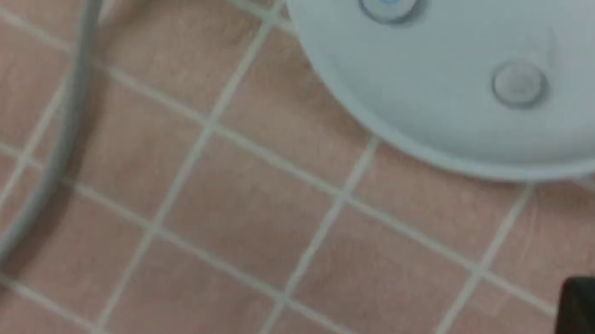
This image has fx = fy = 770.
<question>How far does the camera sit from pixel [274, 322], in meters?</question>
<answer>0.248 m</answer>
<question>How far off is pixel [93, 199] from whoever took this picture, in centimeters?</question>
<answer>25.0 cm</answer>
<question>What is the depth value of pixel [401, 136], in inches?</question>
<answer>8.3 in</answer>
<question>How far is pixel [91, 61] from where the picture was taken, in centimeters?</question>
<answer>24.3 cm</answer>
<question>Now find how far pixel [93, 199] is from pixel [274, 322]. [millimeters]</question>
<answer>70 mm</answer>
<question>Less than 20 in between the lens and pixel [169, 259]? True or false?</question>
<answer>true</answer>
